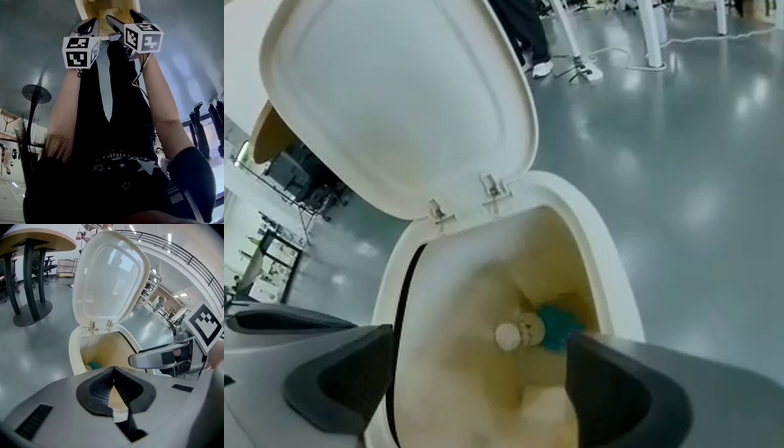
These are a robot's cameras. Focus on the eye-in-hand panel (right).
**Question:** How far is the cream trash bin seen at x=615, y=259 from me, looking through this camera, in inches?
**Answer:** 5.4

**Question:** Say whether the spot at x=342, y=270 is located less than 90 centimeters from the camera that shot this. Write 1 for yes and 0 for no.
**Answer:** 0

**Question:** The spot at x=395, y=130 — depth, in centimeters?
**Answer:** 14.9

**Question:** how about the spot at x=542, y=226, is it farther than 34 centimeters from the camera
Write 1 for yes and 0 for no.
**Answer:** 0

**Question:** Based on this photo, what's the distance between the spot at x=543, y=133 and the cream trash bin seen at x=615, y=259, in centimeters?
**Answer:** 89.5

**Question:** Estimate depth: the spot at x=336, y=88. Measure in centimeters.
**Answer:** 11.7

